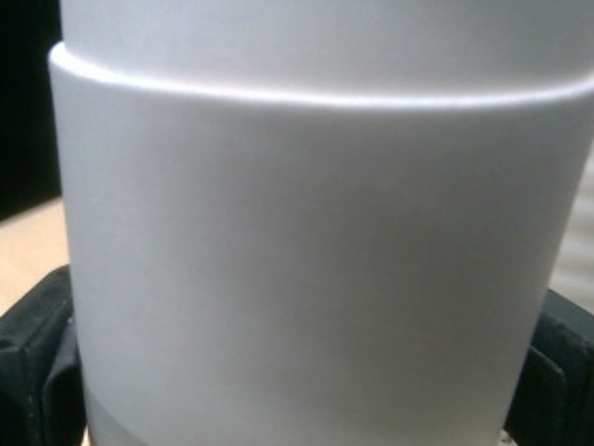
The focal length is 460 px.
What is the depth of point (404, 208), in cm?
4.2
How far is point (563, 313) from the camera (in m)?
0.075
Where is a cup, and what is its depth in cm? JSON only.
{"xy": [318, 260], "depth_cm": 4.4}
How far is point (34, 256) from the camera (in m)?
0.506
